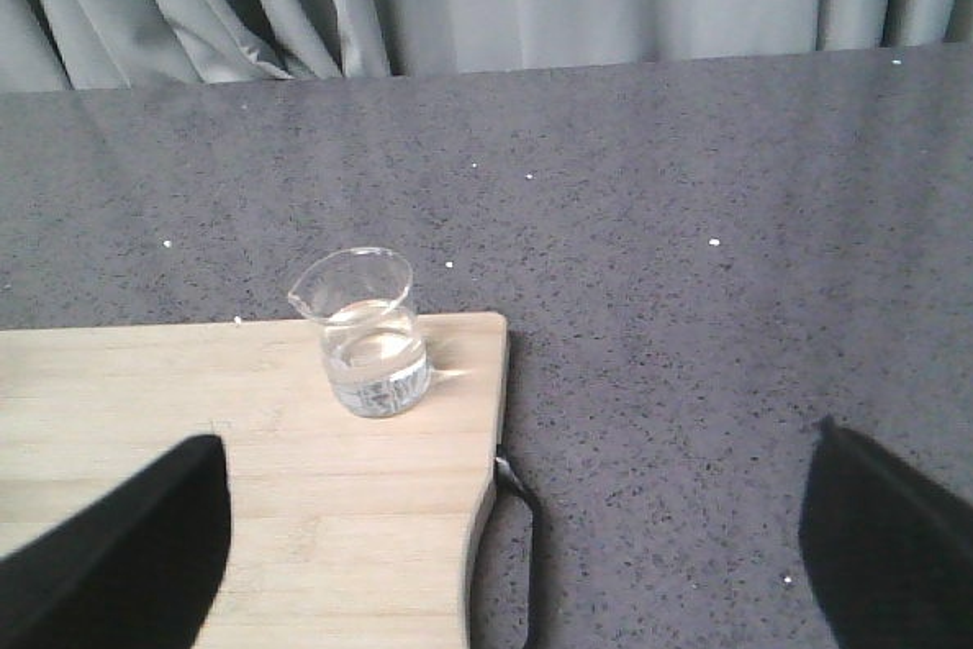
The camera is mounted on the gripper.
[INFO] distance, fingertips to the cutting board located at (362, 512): 22 centimetres
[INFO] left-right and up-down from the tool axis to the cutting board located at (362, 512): left by 6 centimetres / down by 13 centimetres
